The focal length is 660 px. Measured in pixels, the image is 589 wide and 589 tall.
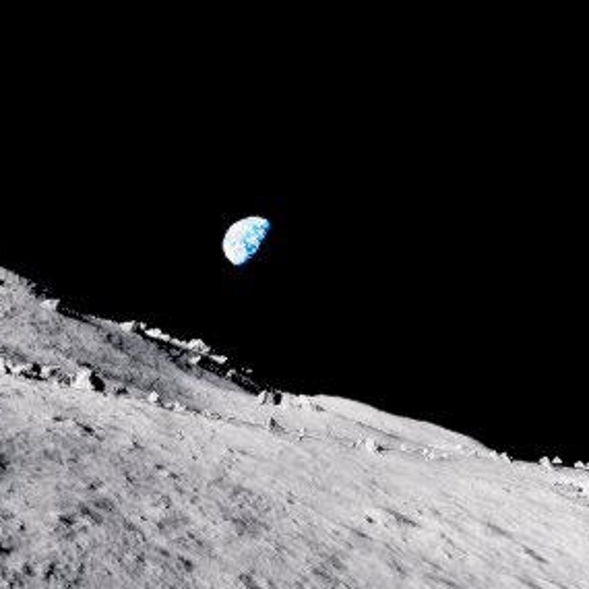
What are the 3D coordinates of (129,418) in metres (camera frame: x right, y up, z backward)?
(-6.43, -4.92, -26.58)

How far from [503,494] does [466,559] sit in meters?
8.98

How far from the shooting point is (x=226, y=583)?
10.5 m

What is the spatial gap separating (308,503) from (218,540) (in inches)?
236

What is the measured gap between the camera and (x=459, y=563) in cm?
1563

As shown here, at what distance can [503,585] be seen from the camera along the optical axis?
14571 mm

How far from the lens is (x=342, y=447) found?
30953 millimetres

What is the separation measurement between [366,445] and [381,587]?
19224 mm

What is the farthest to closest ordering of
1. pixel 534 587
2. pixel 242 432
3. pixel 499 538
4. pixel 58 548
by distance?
pixel 242 432, pixel 499 538, pixel 534 587, pixel 58 548

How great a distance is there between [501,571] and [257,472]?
26.8ft

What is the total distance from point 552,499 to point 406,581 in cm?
1351

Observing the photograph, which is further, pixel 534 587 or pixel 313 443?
pixel 313 443

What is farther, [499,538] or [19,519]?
[499,538]

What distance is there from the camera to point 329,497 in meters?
19.8

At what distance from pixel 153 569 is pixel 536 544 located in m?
12.6

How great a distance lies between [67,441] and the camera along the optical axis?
731 inches

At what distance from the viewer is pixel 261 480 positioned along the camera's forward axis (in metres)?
19.9

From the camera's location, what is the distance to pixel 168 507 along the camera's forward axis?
1424cm

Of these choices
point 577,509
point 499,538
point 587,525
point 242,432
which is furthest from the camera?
point 242,432

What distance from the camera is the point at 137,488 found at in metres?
15.2

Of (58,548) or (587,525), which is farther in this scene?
(587,525)

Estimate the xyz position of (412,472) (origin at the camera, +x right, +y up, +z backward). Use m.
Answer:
(4.70, -7.04, -26.20)

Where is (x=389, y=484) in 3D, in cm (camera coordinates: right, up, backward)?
(338, -668, -2331)
